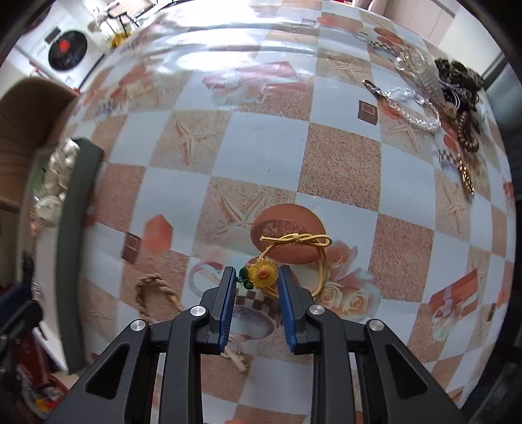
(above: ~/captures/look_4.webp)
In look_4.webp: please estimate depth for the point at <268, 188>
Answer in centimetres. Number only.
14.5

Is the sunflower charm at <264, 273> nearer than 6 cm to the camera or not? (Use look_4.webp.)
No

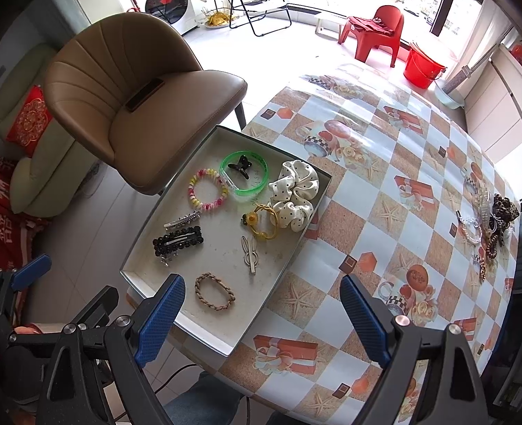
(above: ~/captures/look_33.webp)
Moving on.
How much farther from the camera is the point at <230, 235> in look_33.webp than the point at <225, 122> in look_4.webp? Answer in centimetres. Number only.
15.1

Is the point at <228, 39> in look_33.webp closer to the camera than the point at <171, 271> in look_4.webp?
No

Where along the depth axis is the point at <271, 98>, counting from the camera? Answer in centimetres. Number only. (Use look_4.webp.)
15.5

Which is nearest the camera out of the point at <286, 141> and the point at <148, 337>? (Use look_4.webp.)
point at <148, 337>

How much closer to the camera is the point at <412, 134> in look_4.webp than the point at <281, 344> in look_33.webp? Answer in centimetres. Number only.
12.3

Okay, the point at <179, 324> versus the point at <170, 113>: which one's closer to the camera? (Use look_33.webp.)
point at <179, 324>

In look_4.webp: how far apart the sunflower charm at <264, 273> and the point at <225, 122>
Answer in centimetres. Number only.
12.7

